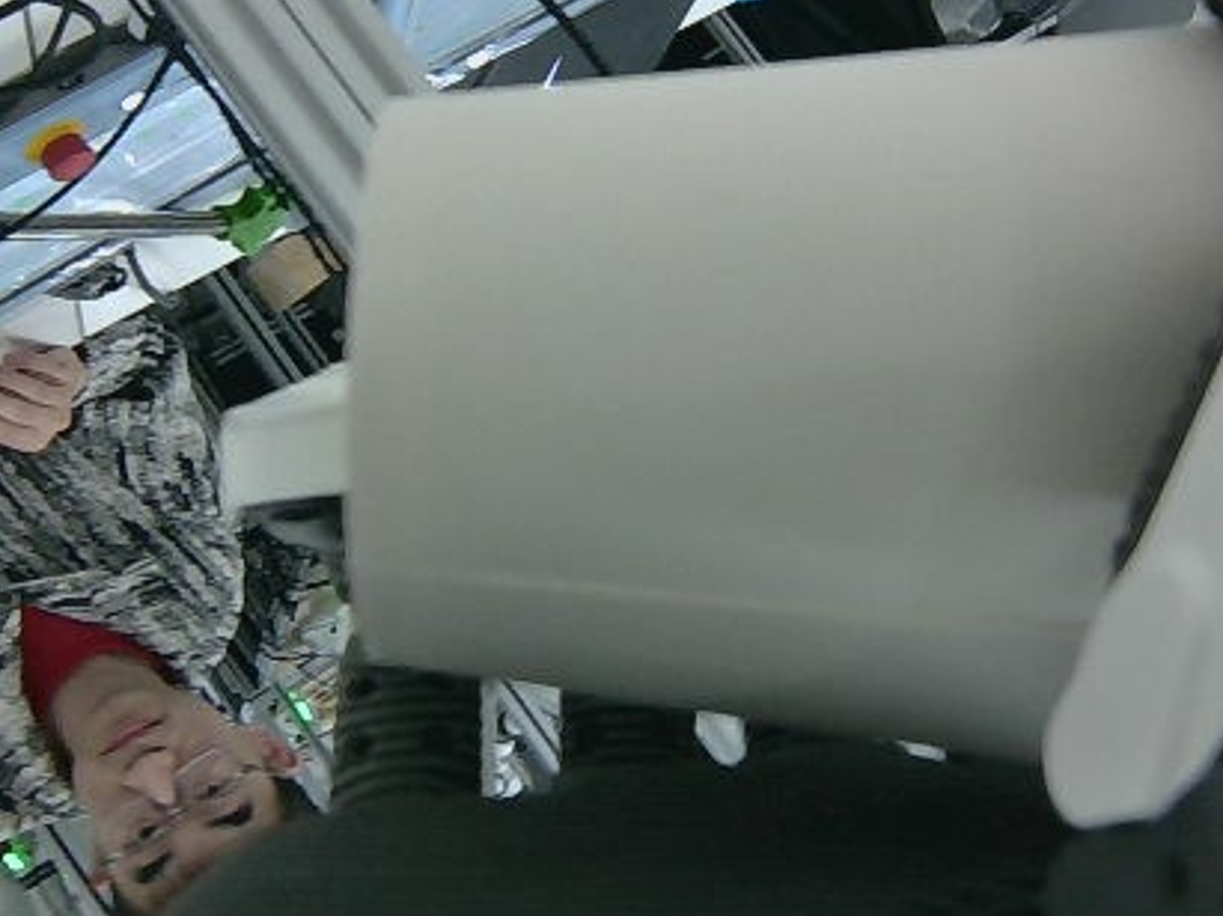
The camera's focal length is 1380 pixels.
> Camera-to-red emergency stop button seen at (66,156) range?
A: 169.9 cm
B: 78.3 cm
B
